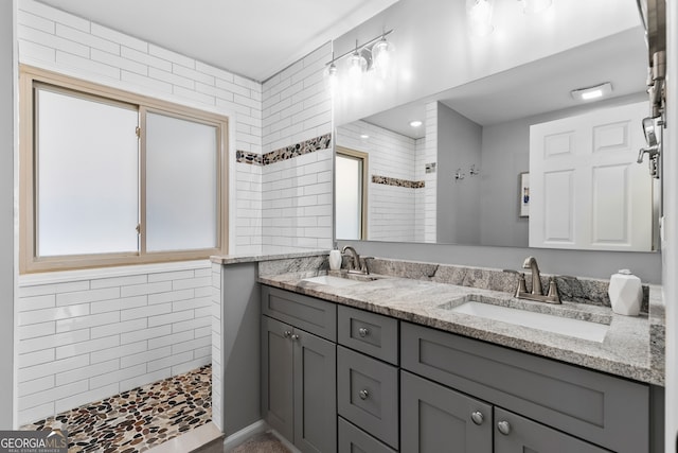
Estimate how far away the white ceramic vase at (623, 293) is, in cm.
117.5
